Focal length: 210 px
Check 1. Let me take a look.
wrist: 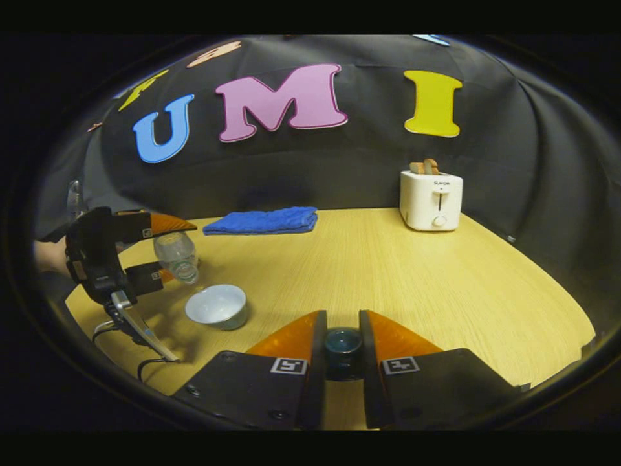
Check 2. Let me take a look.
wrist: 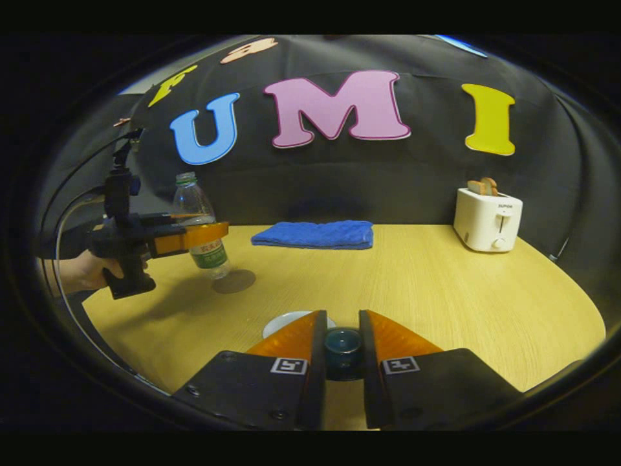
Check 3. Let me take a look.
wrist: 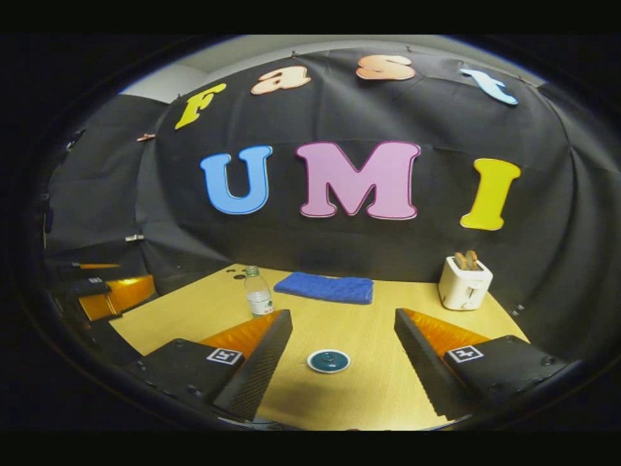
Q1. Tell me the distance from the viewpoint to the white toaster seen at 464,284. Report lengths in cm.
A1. 46.4

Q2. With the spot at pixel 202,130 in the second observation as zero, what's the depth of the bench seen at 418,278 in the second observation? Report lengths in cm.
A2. -24.2

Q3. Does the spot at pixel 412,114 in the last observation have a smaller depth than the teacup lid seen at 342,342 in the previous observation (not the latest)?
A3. No

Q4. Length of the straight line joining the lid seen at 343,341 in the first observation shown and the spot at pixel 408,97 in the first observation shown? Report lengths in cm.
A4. 65.5

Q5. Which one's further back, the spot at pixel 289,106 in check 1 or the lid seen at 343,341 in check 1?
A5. spot at pixel 289,106 in check 1

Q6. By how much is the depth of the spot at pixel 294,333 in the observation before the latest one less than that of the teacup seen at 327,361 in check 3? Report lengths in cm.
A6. 26.5

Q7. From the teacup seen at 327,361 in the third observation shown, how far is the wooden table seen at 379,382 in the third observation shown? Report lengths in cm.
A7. 12.5

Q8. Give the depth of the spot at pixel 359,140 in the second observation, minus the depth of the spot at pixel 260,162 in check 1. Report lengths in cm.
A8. -9.8

